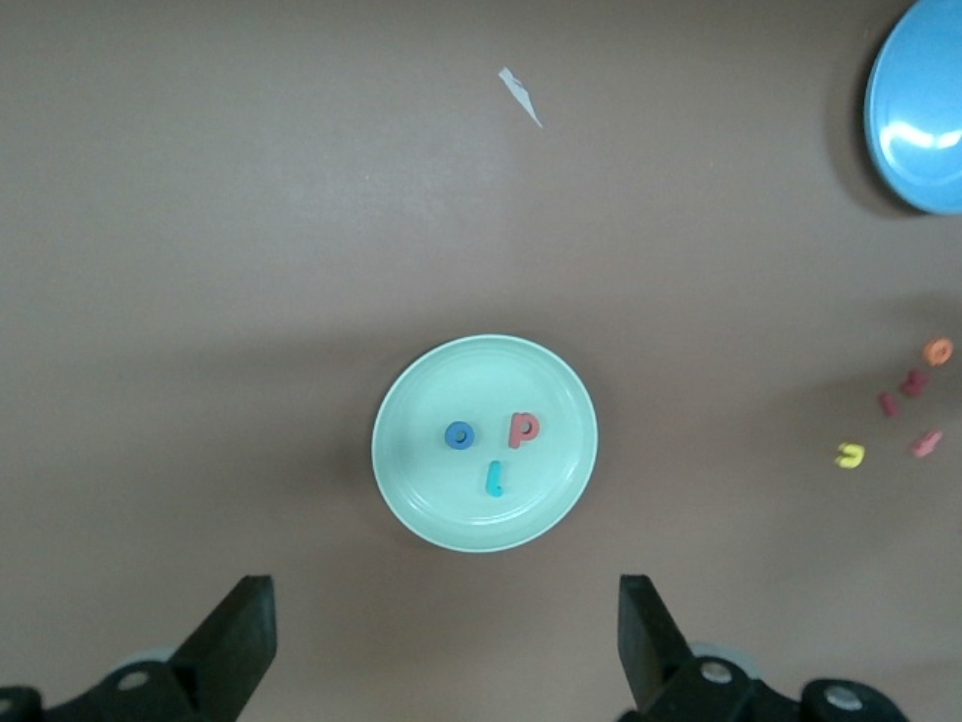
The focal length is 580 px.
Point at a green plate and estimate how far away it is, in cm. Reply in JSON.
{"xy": [469, 489], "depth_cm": 53.1}
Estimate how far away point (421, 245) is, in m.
0.486
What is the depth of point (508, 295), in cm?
50.8
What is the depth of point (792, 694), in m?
0.657
